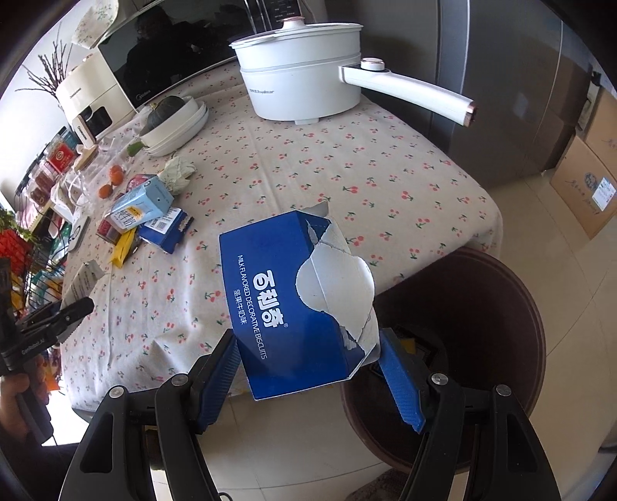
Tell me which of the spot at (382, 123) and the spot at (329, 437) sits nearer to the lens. the spot at (382, 123)
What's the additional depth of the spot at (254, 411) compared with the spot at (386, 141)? about 0.151m
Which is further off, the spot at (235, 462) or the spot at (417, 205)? the spot at (235, 462)
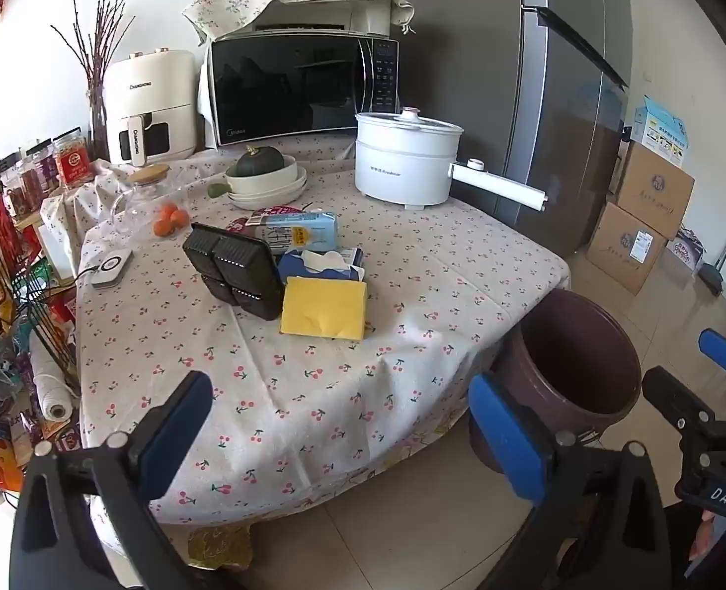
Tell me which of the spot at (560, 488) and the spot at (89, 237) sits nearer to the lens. the spot at (560, 488)
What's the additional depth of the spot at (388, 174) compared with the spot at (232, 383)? about 0.291m
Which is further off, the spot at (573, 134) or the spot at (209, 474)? the spot at (573, 134)
